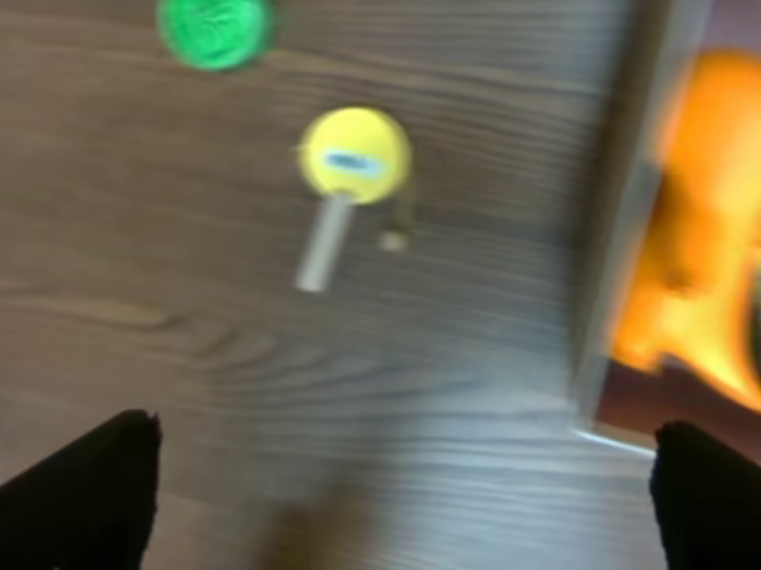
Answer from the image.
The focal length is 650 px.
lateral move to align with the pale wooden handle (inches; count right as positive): -1.5
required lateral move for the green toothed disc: left
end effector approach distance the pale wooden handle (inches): 9.0
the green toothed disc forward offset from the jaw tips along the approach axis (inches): 10.1
